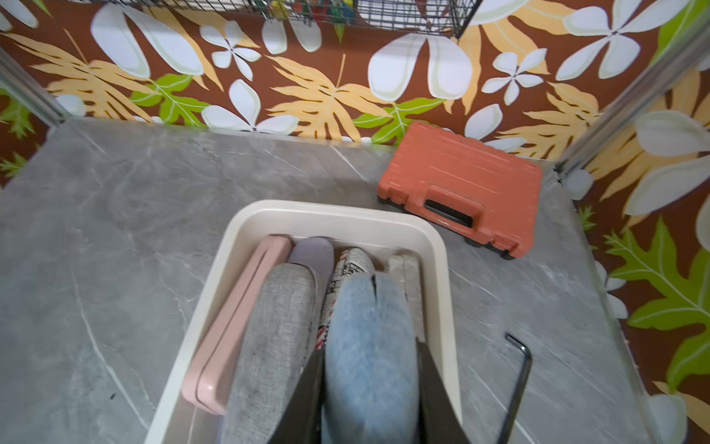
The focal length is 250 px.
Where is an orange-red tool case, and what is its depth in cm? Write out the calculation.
Pixel: (452, 181)
Edges: (392, 159), (535, 217)
Size in pixels = √((535 − 392)² + (217 − 159)²) = 154 px
Actual size ≈ 26.0 cm
Distance = focal length × actual size / size in pixels = 250 × 26.0 / 154 = 42.2 cm
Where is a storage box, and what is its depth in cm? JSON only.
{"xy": [385, 233], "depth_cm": 28.4}
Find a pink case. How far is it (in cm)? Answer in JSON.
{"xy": [208, 378], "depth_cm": 19.1}
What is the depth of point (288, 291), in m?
0.21
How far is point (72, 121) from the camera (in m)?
0.57
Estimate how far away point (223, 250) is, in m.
0.25
